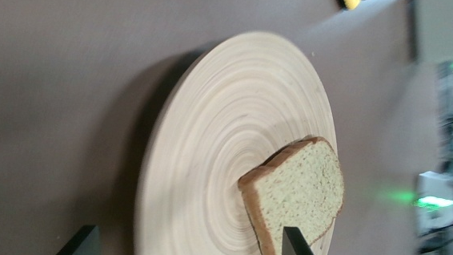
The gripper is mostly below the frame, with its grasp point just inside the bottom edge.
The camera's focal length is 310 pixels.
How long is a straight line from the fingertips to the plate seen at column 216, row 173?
Roughly 11.9 cm.
